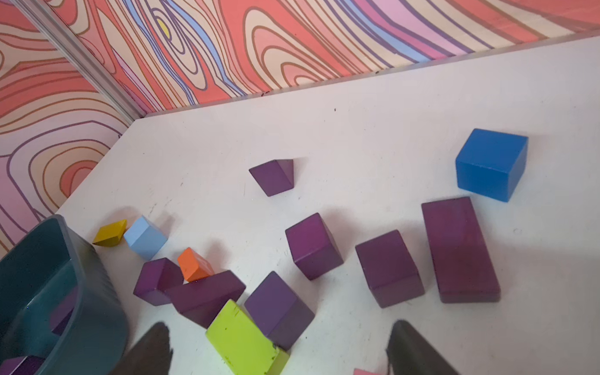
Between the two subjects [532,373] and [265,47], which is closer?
[532,373]

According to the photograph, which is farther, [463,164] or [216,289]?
[216,289]

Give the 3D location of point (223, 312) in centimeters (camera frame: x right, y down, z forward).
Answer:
(-6.1, 9.0, 22.7)

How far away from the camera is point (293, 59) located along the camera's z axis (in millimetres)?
425

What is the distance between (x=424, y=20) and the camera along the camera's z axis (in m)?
0.324

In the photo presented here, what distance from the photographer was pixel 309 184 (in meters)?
0.293

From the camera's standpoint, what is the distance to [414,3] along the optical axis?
0.315 m

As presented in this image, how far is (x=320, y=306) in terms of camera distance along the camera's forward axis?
21.5 centimetres

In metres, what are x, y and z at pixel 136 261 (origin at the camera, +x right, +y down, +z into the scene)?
(-0.199, 0.083, 0.340)

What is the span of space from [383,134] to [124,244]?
13.61 inches

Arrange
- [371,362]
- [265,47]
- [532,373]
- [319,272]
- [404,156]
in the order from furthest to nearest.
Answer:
[265,47] > [404,156] > [319,272] > [371,362] > [532,373]

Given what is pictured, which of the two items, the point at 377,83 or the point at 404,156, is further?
the point at 377,83

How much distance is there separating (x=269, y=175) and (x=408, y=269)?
15.3cm

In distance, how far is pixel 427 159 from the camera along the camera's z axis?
252mm

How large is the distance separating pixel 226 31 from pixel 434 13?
0.938ft

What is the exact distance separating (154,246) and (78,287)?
93 millimetres

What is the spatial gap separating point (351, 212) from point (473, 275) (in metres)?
0.099

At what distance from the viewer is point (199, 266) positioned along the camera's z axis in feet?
0.815

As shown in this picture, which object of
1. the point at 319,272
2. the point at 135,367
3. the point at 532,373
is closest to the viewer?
the point at 135,367

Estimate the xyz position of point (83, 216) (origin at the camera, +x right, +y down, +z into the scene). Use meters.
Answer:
(-0.372, 0.046, 0.473)

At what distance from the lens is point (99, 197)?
48.9 centimetres

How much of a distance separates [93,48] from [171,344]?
625 millimetres

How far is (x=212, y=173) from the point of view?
38.1 cm
